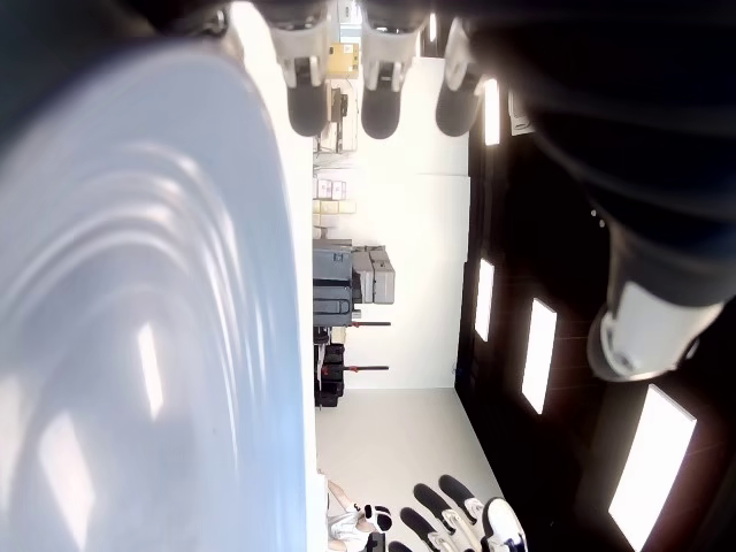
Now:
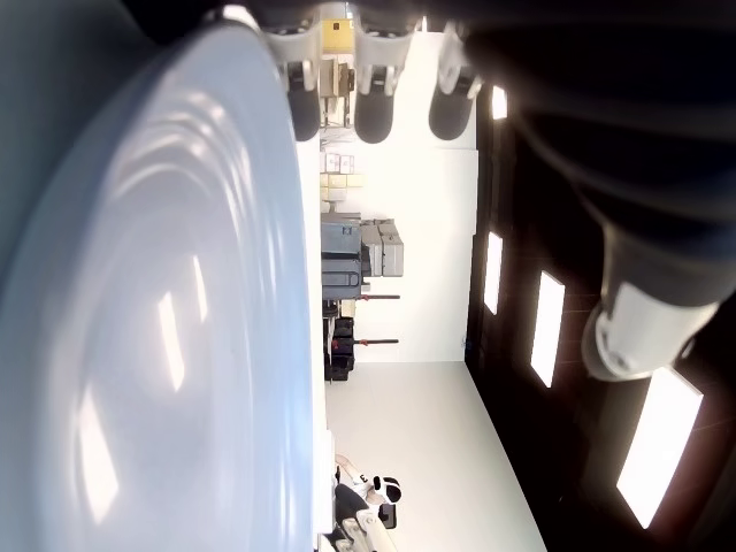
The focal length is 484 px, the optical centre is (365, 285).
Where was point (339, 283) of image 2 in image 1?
[330, 310]
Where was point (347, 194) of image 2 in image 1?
[339, 221]
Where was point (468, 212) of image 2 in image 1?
[459, 239]
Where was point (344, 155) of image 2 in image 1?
[336, 181]
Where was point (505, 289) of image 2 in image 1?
[496, 315]
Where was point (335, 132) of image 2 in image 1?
[327, 158]
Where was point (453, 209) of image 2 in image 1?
[445, 236]
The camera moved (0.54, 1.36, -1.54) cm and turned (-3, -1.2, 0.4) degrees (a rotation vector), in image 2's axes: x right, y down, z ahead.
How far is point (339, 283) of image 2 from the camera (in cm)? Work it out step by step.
Match in image 1: (330, 310)
Lens distortion: small
With the camera's turn undone = (330, 310) rotated by (3, 1.2, -0.4) degrees = (340, 285)
Parallax in y = 285 - 283 = 2 px, too small to triangulate
Depth by eye ≈ 370.3 cm
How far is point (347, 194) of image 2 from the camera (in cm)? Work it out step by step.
Match in image 1: (339, 221)
Lens distortion: small
With the camera's turn undone = (339, 221) rotated by (3, 1.2, -0.4) degrees = (348, 195)
Parallax in x = 348 - 347 = 1 px, too small to triangulate
Depth by eye ≈ 410.1 cm
